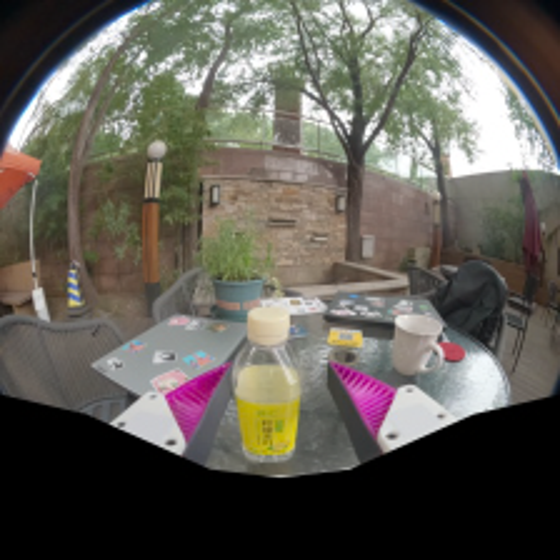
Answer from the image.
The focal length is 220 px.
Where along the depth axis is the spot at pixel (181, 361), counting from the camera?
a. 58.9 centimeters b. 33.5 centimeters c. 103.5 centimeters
b.
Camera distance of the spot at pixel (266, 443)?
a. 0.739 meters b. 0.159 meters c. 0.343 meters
b.
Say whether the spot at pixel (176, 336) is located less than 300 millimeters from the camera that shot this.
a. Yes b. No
b.
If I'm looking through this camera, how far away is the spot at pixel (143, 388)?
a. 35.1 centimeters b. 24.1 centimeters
b.
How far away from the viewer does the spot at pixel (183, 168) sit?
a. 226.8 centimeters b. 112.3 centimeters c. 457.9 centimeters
a.
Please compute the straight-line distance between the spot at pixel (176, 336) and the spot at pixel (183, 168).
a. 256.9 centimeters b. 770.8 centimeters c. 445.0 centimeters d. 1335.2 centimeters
a.
